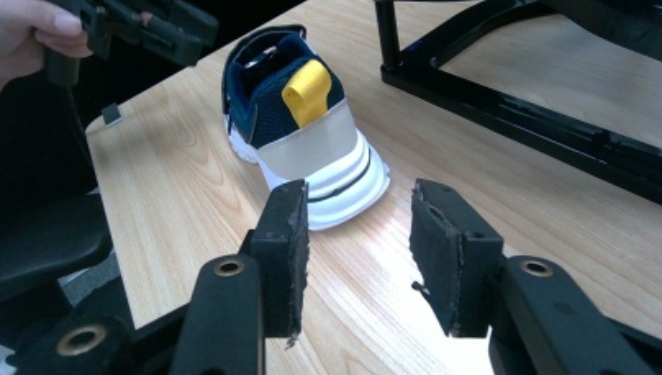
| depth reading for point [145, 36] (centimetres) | 26.7 |
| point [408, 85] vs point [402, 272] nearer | point [402, 272] |
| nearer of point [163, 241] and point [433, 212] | point [433, 212] |
